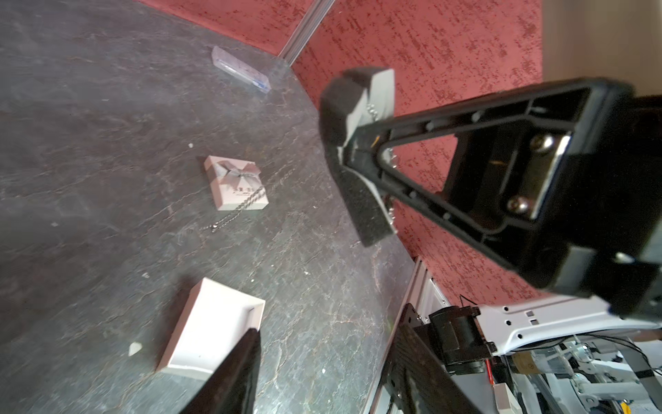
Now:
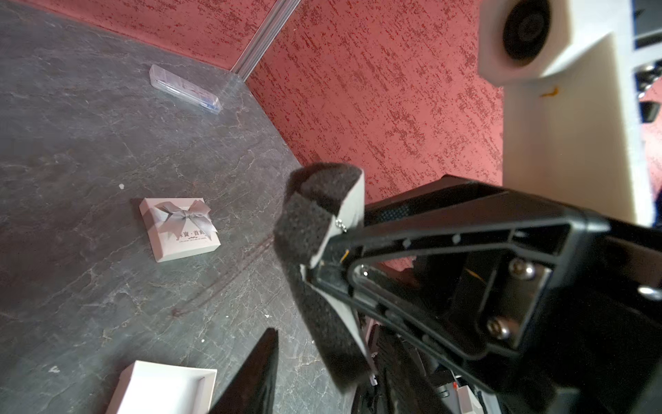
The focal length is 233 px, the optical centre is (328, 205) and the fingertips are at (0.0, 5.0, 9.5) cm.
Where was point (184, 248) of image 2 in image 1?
[239, 200]
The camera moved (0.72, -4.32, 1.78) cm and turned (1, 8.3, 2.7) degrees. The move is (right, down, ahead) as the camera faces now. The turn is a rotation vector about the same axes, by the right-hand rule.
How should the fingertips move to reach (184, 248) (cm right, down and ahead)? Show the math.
In image 1: (239, 200)
Lens distortion: small, but non-square pixels can throw off triangulation
Depth by eye ≈ 28.7 cm
Right of the camera ≈ -17.7 cm
Down from the camera ≈ 4.9 cm
Offset = (right, down, depth) − fingertips = (-17.7, 4.9, 28.7) − (0.0, 5.0, 9.5) = (-17.7, -0.1, 19.2) cm
Between the fingers? no
